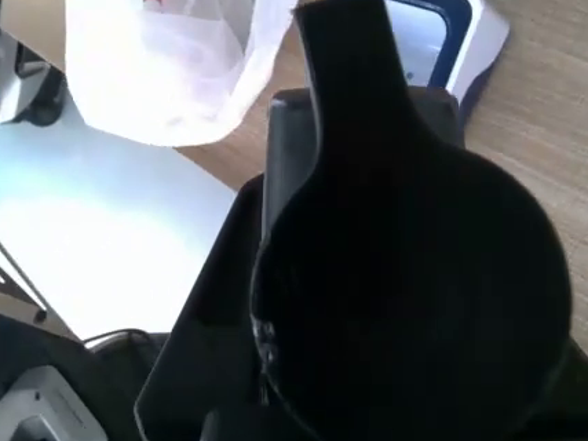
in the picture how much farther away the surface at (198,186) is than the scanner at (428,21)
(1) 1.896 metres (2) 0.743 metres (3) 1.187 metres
3
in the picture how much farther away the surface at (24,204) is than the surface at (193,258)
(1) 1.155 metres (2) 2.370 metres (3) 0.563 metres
3
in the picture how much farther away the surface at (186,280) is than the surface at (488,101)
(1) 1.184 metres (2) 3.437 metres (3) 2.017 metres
1
